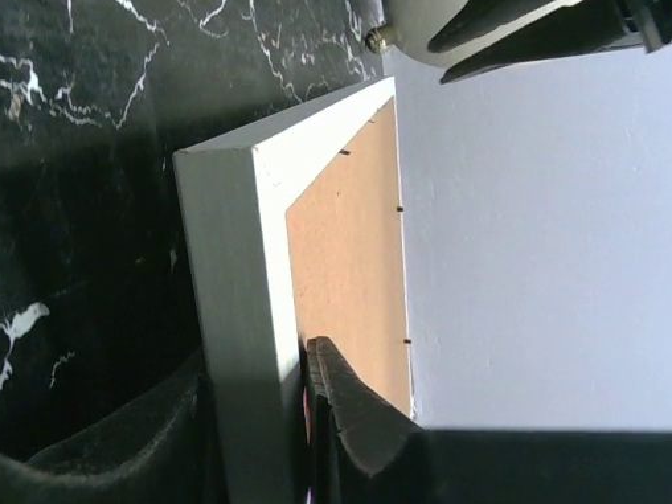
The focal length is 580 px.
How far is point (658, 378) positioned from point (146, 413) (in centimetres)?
80.4

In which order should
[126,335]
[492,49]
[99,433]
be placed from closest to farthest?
[99,433] → [126,335] → [492,49]

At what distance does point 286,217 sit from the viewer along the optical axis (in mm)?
121

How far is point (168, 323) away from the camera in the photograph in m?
0.148

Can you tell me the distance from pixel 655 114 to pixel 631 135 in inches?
1.25

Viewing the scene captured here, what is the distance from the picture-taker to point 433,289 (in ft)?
2.556

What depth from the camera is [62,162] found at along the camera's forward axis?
11.3 centimetres

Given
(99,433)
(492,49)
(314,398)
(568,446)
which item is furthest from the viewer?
(492,49)

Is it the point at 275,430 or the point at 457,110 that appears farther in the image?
the point at 457,110

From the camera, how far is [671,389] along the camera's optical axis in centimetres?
74.7

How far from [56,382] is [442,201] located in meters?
0.680

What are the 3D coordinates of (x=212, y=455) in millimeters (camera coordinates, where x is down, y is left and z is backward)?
(42, 26, -115)

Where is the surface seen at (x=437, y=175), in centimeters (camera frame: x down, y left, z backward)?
(-9.6, -12.7, -74.6)

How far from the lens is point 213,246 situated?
0.333 ft

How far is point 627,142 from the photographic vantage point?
0.696m

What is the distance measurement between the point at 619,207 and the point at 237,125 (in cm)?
62.6

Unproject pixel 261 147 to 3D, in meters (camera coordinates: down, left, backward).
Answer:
(-0.018, 0.013, -0.102)

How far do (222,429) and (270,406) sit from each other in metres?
0.011

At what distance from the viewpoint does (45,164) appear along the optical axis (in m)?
0.108

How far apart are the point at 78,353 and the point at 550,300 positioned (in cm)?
72.1

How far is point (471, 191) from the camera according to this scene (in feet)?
2.435

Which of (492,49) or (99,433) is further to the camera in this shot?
(492,49)
